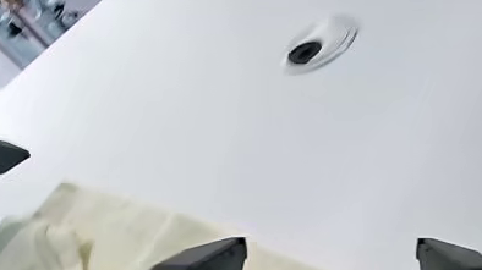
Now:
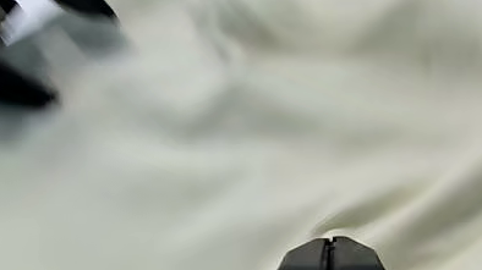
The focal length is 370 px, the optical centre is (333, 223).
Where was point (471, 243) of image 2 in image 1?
out of view
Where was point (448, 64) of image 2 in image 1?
out of view
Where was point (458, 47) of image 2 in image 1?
out of view
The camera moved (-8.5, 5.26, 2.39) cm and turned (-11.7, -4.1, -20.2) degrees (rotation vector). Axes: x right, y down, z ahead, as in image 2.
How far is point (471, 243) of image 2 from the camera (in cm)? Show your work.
In image 1: out of view, so can't triangulate
Depth ≈ 10.4 cm
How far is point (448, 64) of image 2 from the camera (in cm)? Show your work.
In image 1: out of view, so can't triangulate
Depth ≈ 14.0 cm
